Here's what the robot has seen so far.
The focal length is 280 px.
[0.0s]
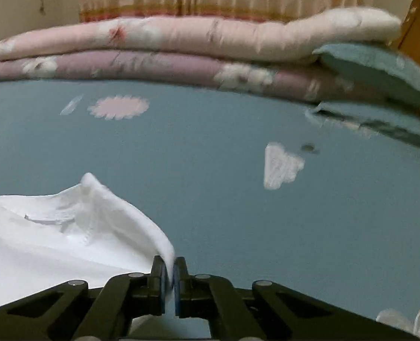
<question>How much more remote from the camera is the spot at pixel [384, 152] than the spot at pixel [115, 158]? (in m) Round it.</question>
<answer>0.12</answer>
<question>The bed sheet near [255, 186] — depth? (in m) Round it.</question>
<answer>0.41</answer>
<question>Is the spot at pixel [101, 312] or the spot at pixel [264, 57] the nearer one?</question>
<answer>spot at pixel [101, 312]</answer>
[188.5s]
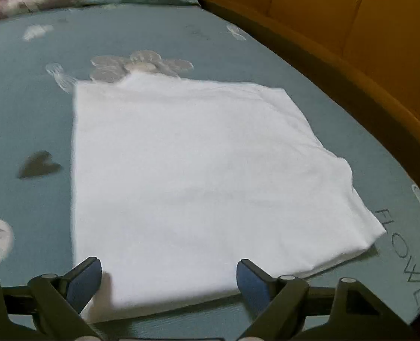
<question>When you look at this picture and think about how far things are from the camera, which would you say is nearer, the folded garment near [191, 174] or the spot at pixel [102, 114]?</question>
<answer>folded garment near [191, 174]</answer>
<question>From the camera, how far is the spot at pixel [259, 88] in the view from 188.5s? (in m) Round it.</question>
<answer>0.33</answer>
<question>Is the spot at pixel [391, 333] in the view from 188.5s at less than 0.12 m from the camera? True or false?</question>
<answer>True.</answer>
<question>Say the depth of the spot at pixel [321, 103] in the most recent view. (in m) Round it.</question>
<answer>0.40</answer>
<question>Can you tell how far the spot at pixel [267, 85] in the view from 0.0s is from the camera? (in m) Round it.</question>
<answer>0.76</answer>
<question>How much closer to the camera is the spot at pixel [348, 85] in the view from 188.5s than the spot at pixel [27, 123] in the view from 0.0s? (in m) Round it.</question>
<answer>0.14</answer>
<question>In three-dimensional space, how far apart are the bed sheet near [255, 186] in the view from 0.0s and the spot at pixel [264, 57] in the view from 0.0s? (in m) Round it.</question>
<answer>0.49</answer>
